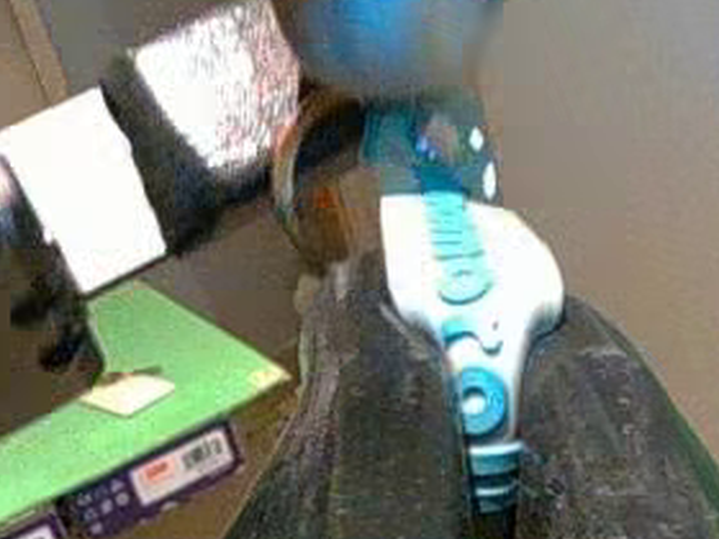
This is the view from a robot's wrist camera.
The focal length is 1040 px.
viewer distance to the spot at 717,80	74.2 centimetres.
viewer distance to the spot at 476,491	7.3 centimetres.
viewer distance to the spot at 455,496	6.4 centimetres.
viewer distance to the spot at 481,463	7.5 centimetres.
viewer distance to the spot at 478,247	9.2 centimetres.
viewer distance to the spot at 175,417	77.2 centimetres.
